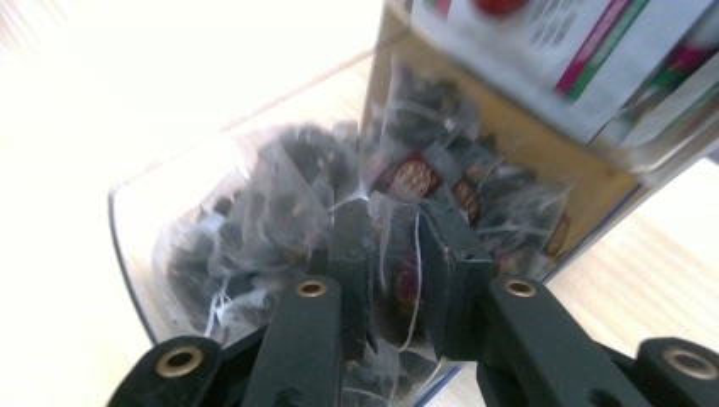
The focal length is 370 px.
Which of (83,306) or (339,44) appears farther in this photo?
(339,44)

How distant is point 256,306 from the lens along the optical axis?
12.1 centimetres

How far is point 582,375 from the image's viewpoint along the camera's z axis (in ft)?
0.163

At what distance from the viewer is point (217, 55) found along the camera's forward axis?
286 millimetres

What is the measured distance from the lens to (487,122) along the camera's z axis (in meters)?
0.161

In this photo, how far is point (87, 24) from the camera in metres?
0.285

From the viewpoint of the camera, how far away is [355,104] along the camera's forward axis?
0.274m

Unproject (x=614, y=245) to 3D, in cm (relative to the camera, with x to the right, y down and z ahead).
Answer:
(16.0, 2.6, 22.9)

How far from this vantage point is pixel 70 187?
197mm

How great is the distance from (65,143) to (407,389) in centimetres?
23.5

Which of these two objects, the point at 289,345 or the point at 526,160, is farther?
the point at 526,160

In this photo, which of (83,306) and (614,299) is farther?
(614,299)

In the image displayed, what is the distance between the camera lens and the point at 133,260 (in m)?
0.178

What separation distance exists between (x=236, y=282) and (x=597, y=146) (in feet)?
0.418

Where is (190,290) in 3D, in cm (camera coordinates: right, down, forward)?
(-6.0, 3.1, 13.1)

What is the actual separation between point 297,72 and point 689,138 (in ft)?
0.811

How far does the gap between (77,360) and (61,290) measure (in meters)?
0.034

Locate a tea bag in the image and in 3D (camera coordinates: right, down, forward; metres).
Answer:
(395, 294), at (0.009, 0.022, 0.088)
